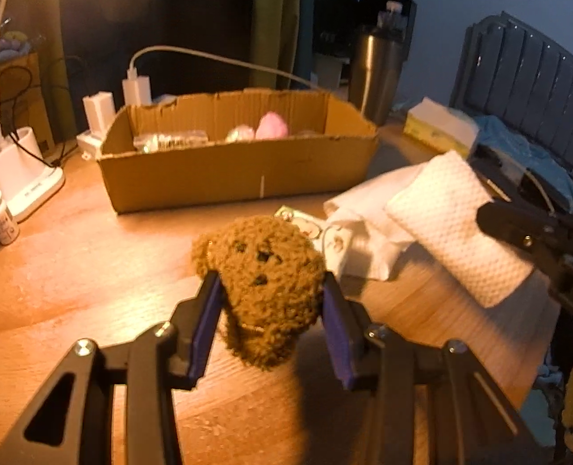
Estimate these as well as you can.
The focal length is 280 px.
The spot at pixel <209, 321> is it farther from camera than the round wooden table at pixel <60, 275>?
No
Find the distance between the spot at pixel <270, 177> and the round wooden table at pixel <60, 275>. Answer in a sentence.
The spot at pixel <270, 177> and the round wooden table at pixel <60, 275> sit about 20.9 centimetres from each other.
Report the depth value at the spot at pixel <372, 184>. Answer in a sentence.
Looking through the camera, the spot at pixel <372, 184> is about 23.9 centimetres away.
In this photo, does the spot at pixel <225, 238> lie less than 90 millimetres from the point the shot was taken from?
No
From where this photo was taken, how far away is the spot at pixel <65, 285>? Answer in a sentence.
The spot at pixel <65, 285> has a depth from the camera of 16.5 centimetres.
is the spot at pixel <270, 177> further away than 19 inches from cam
No
